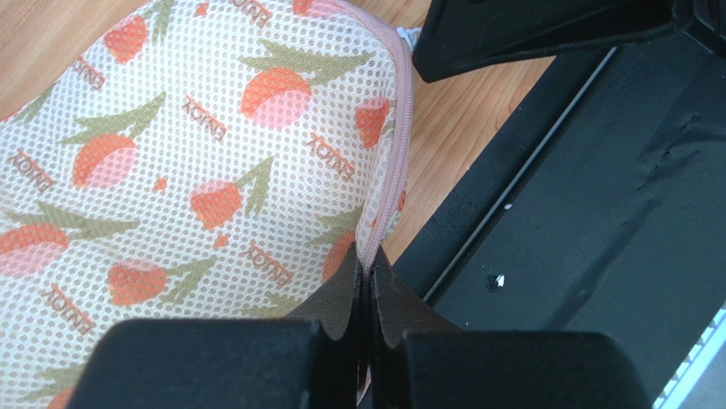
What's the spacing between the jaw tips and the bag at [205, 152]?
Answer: The fingertips are 0.079 m from the bag at [205, 152].
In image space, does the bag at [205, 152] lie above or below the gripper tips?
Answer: In the frame, the bag at [205, 152] is above the gripper tips.
